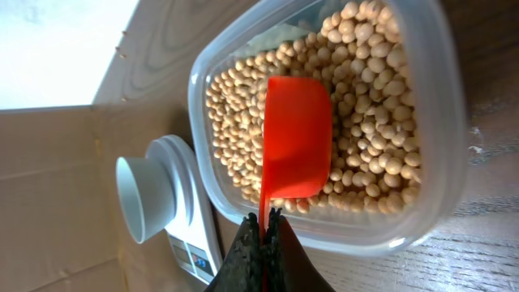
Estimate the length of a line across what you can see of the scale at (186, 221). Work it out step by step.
Real span ≈ 21.1 cm
Edge pixels: (147, 149), (186, 270)
Span in pixels = √((186 - 147)² + (270 - 149)²) = 127 px
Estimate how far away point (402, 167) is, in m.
0.108
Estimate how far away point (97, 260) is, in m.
0.985
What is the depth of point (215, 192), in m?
0.189
